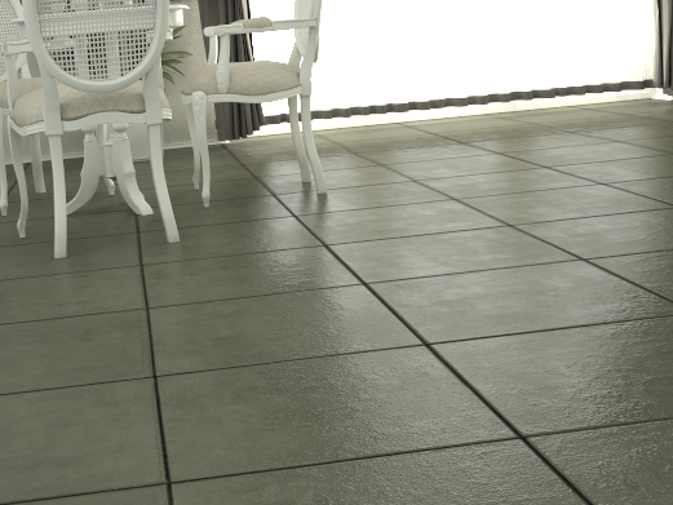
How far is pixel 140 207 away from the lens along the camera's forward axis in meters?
4.57

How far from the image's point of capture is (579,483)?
1.76m

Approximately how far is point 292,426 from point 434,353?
19.1 inches

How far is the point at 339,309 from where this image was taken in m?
2.86

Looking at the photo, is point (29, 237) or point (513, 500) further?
point (29, 237)

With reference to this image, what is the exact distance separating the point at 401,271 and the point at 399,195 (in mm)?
1369

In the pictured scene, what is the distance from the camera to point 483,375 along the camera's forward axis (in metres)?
2.28

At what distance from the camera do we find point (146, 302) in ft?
10.1

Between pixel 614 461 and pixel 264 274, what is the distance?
1632 millimetres

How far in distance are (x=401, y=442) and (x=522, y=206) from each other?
228 centimetres

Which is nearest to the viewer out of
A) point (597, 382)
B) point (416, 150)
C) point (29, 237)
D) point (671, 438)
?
point (671, 438)

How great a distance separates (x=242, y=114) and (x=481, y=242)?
142 inches

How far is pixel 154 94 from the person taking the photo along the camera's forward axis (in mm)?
3823

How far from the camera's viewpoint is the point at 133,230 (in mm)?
4213

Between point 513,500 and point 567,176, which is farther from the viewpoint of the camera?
point 567,176

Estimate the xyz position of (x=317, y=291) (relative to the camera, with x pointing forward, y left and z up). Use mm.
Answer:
(3064, 53, -102)

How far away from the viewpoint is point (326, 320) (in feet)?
9.06

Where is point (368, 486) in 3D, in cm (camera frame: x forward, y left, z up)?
(179, -5, -35)

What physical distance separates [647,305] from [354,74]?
4.77 m

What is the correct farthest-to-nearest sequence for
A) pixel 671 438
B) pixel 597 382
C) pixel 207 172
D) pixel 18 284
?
pixel 207 172
pixel 18 284
pixel 597 382
pixel 671 438

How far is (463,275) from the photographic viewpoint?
3124 millimetres

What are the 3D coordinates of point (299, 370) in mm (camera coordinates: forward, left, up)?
(2393, 79, -241)

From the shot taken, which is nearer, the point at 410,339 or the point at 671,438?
the point at 671,438
